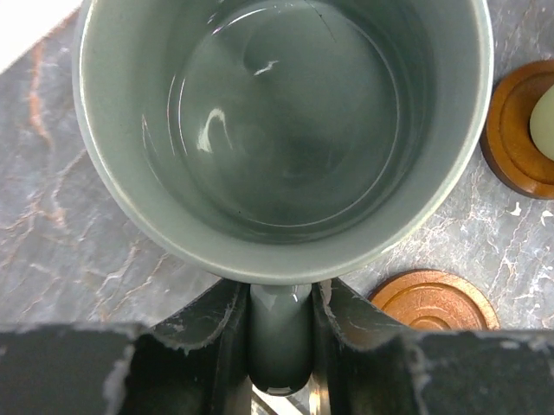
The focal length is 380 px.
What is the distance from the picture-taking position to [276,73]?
0.14m

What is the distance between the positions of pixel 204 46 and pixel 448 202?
0.748 ft

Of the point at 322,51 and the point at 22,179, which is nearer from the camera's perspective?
the point at 322,51

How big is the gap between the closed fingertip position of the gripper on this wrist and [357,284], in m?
0.15

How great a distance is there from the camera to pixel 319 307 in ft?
0.29

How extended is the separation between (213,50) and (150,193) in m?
0.07

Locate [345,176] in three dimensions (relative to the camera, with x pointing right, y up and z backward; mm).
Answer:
(25, 11, -135)

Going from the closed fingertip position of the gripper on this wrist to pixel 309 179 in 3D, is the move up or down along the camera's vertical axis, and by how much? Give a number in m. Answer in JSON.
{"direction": "up", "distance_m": 0.030}

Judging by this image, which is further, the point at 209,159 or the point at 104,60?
the point at 209,159

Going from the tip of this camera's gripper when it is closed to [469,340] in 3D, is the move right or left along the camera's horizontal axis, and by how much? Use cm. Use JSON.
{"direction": "right", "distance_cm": 1.6}

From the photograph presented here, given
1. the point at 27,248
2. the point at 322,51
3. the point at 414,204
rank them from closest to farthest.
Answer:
the point at 414,204 < the point at 322,51 < the point at 27,248

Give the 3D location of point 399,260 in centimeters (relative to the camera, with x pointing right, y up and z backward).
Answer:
(9.4, -4.1, -28.4)

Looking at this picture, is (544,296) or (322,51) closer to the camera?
(322,51)

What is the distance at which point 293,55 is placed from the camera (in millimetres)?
136

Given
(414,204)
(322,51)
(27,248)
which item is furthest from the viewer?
(27,248)

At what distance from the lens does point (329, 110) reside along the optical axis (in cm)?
13.7

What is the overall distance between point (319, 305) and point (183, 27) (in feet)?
0.32

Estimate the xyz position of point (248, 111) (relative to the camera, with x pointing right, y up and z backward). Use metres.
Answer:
(-0.011, 0.036, -0.142)

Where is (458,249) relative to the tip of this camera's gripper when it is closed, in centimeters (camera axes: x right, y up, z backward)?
(13.9, -1.3, -13.7)

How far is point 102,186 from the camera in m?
0.28

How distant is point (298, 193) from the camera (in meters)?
0.14

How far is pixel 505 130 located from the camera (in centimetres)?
28.3

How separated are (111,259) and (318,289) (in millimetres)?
224

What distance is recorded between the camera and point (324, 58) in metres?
0.13

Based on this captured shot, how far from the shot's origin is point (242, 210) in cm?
13.8

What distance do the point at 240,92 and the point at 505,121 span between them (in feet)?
0.78
